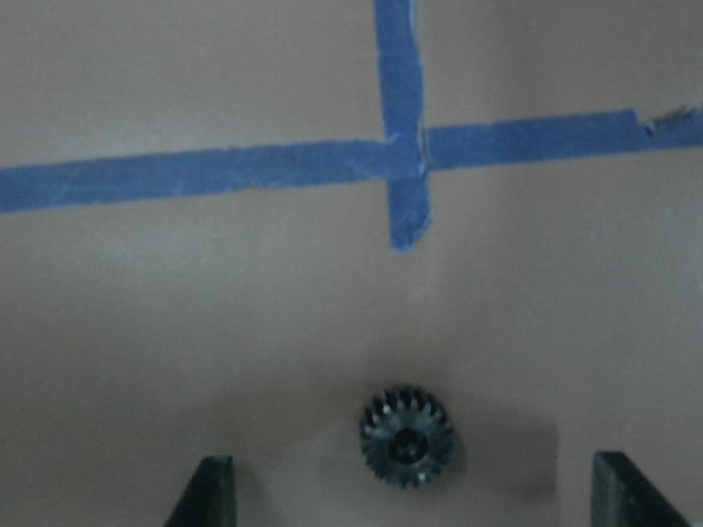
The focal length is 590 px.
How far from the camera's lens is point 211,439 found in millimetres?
147

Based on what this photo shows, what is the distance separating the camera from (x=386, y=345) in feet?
0.47

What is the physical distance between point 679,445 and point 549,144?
8.6cm

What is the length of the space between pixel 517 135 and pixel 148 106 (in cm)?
8.5

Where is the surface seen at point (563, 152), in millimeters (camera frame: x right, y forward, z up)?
(50, 137, 26)

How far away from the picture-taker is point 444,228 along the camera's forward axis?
0.14 m

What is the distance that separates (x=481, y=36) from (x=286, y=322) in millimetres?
81

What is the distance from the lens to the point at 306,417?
147 millimetres

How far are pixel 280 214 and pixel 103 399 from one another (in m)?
0.06

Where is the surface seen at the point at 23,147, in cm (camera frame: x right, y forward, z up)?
(-7.4, 13.3, 2.6)

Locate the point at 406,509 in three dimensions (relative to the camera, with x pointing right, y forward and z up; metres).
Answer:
(0.014, 0.152, -0.064)

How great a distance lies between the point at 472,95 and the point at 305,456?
97mm

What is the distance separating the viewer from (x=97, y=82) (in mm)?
131

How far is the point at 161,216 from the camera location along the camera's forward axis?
137 mm

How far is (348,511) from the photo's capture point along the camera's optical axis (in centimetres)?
15.1

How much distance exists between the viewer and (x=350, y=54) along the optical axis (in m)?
0.13

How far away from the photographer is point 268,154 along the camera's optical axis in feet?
0.44

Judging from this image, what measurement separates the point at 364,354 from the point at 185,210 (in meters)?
0.06
